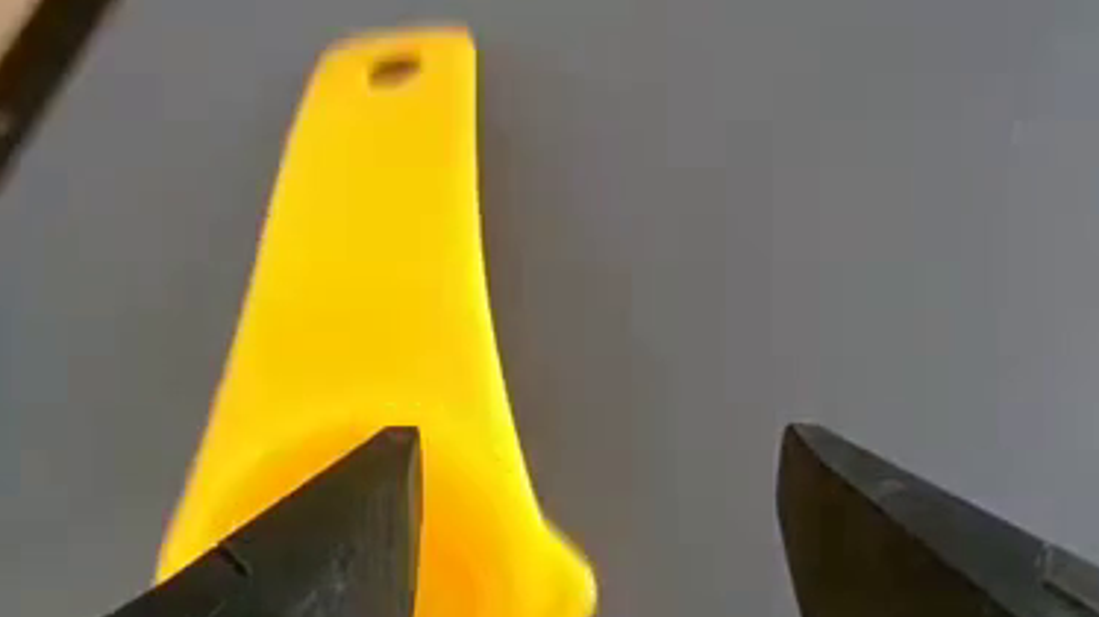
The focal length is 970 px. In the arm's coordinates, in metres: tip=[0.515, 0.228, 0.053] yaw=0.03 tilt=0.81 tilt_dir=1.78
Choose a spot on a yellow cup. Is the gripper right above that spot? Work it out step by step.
Yellow cup: pixel (371, 395)
Where the gripper would land: (635, 514)
Offset right in the image ≈ -0.027 m
Offset up in the image ≈ 0.008 m
Image right, in the arm's axes = (cos(yaw), sin(yaw)) = (cos(0.03), sin(0.03)) = (1.000, 0.030)
Image up, in the arm's axes = (-sin(yaw), cos(yaw)) = (-0.030, 1.000)
Move = offset right × image right + offset up × image up = -0.027 × (1.000, 0.030) + 0.008 × (-0.030, 1.000) = (-0.027, 0.007) m
Goal = tip + move = (0.515, 0.228) + (-0.027, 0.007) = (0.488, 0.235) m
Distance to move = √((-0.027)² + 0.007²) = 0.028 m
Lined up (within 0.02 m)? 0.028 ≥ 0.02, so no
